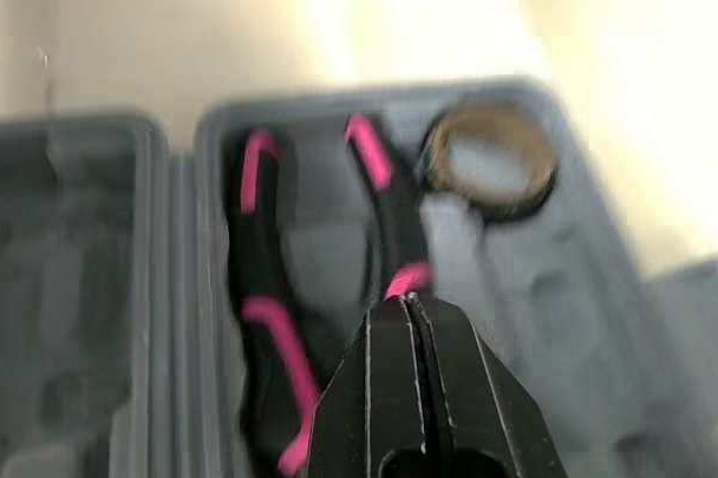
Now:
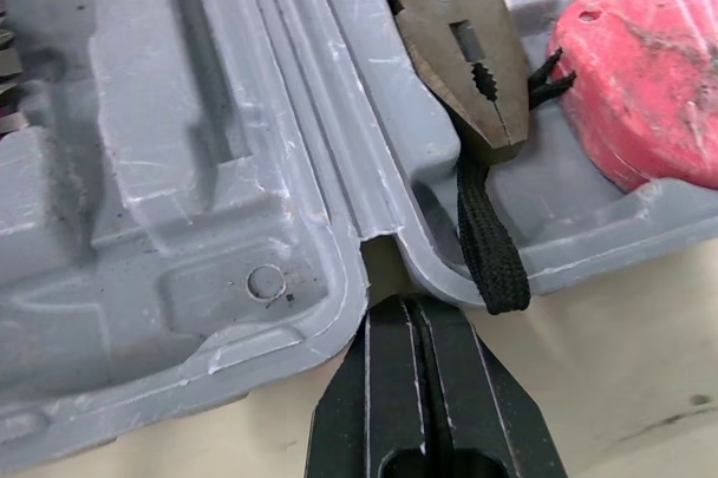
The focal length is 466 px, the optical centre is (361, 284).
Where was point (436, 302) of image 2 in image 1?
on the gripper
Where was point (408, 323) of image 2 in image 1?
on the gripper
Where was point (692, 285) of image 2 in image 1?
out of view
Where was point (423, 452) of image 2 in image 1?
on the gripper
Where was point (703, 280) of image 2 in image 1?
out of view
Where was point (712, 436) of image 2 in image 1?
out of view
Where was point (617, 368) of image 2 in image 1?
out of view
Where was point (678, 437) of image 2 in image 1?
out of view
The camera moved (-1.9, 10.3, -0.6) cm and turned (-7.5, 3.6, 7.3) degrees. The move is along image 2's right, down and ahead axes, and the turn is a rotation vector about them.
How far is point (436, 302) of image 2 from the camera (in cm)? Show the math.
In image 1: it moves with the camera, so can't triangulate
Estimated depth: about 9.1 cm
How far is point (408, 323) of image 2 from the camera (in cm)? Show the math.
In image 1: it moves with the camera, so can't triangulate
Estimated depth: about 8.5 cm
